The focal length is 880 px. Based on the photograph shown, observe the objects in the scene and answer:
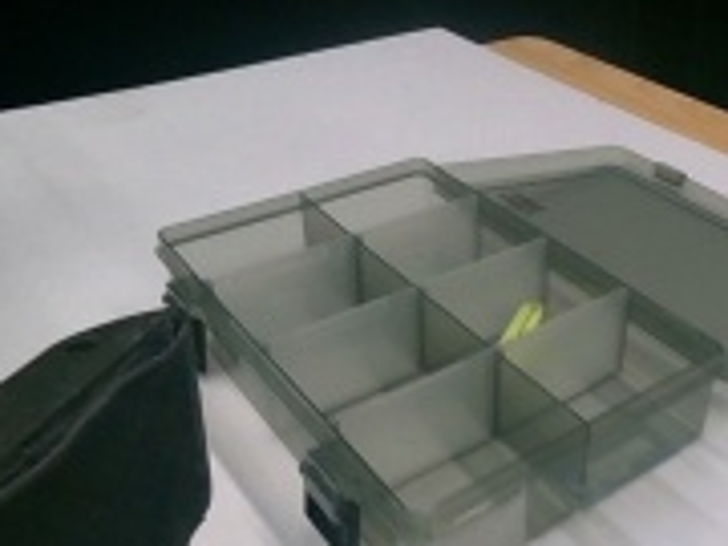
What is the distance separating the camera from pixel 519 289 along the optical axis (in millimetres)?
364

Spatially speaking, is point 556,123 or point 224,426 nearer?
point 224,426

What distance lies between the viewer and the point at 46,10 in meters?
0.817

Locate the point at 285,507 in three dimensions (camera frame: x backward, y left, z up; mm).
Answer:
(-304, 25, -78)

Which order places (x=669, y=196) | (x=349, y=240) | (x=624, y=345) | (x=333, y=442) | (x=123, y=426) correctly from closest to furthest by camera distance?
1. (x=123, y=426)
2. (x=333, y=442)
3. (x=624, y=345)
4. (x=349, y=240)
5. (x=669, y=196)

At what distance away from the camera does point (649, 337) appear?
32.4cm

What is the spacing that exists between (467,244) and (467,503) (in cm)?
17.8

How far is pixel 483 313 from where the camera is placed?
14.15 inches

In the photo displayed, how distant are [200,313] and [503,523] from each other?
149mm

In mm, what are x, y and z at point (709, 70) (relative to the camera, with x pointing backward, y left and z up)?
(-1634, -675, 400)

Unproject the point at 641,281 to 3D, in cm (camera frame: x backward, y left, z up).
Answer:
(-39.6, -12.9, -0.4)

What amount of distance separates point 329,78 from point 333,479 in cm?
43.4

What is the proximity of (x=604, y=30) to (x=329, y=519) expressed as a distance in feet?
4.124

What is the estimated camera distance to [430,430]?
0.300 meters

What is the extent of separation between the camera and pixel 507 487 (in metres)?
0.251

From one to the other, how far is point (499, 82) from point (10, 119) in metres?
0.320

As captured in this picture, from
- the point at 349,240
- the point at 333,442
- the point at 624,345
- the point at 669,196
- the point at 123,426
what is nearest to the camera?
the point at 123,426

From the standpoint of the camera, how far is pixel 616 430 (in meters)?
0.267

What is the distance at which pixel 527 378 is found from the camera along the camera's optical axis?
28.8 centimetres

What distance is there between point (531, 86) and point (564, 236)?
241 mm

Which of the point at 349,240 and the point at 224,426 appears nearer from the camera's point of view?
the point at 224,426

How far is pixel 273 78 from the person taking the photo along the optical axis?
0.656 m
